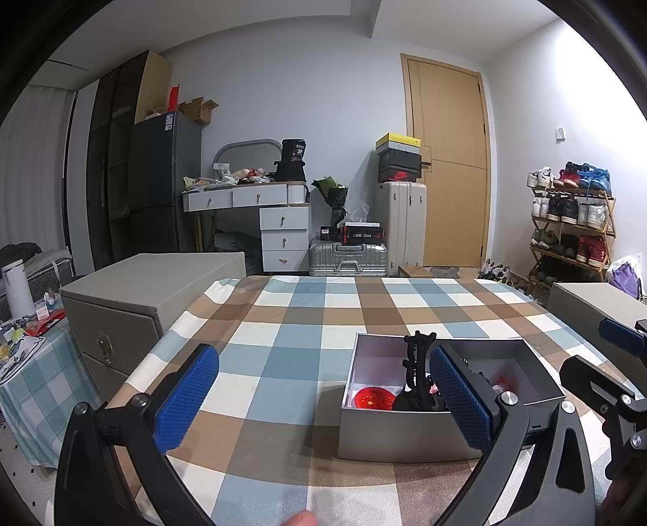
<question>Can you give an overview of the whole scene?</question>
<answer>A robot or hand-held gripper view shows a room with white walls, a wooden door and a checked tablecloth in the foreground. An open box holding a few objects sits on the cloth. Behind it are a white desk with drawers, a dark fridge-like cabinet, suitcases and a shoe rack.</answer>
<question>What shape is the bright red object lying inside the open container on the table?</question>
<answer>It is round and flat, like a disc.</answer>
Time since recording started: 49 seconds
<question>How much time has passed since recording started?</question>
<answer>49 seconds have passed since recording started.</answer>
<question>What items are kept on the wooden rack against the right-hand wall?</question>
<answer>Pairs of shoes are kept on the wooden rack.</answer>
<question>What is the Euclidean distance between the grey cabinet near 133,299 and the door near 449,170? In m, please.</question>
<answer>~2.424 m.</answer>
